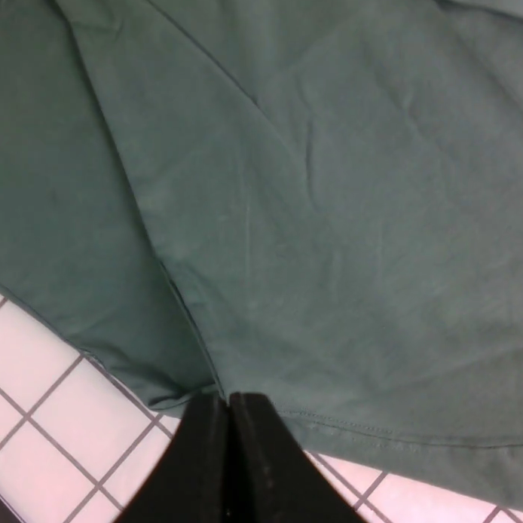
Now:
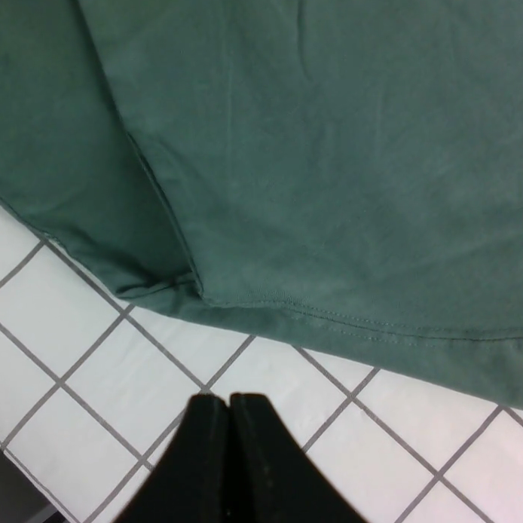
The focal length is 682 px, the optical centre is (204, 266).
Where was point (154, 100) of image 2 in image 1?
[181, 231]
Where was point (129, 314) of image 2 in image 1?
[159, 422]
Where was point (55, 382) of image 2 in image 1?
[94, 485]
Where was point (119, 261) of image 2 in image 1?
[151, 375]
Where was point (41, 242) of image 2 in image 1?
[81, 356]
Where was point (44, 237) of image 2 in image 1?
[84, 354]
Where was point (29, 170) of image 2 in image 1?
[71, 294]
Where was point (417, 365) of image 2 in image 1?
[421, 469]
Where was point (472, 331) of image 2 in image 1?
[471, 438]
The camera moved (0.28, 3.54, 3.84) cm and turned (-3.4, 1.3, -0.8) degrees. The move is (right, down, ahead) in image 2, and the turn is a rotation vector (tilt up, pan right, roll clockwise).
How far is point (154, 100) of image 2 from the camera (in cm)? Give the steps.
Same point in image 1: (181, 231)
Lens distortion: small
With the camera's turn undone = (181, 231) rotated by (3.4, -1.3, 0.8) degrees = (166, 190)
Disparity in y = 190 - 100 = 90 px
Pixels from centre = 190 - 266 = -76 px
Depth = (focal length · move down - pixels from centre · move ahead) / disparity = (682 · 3.54 - (-76) · 3.84) / 90 = (2414.28 - (-291.84)) / 90 = 2706.12 / 90 = 30.1 cm
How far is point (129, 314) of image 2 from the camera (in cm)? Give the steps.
Same point in image 1: (159, 422)
Lens distortion: small
With the camera's turn undone = (159, 422) rotated by (3.4, -1.3, 0.8) degrees = (142, 379)
Disparity in y = 379 - 314 = 65 px
Pixels from centre = 379 - 266 = 113 px
Depth = (focal length · move down - pixels from centre · move ahead) / disparity = (682 · 3.54 - 113 · 3.84) / 65 = (2414.28 - 433.92) / 65 = 1980.36 / 65 = 30.5 cm
